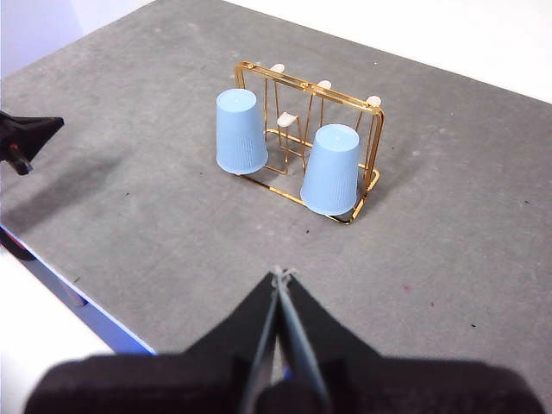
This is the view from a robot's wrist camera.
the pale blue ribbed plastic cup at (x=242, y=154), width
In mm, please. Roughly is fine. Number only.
64
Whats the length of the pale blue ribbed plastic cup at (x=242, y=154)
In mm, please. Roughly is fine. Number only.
121
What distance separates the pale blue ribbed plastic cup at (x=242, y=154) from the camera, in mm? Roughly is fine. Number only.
557
